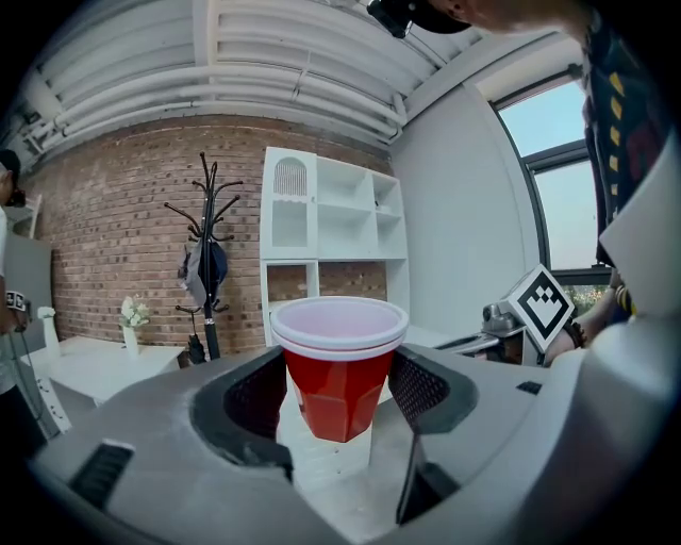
Say the depth of point (311,217). (Unit: mm) Leave out the unit. Answer: 841
How far away does point (299,284) sit from the point where this was shot? (Unit: mm) Leave out the unit. Answer: 1129
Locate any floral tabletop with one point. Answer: no floral tabletop visible
How far would I have to move to get from point (252,390) to the cup @ (337,361) in a straight line? (Unit: mm) Leave out the unit. Answer: 40
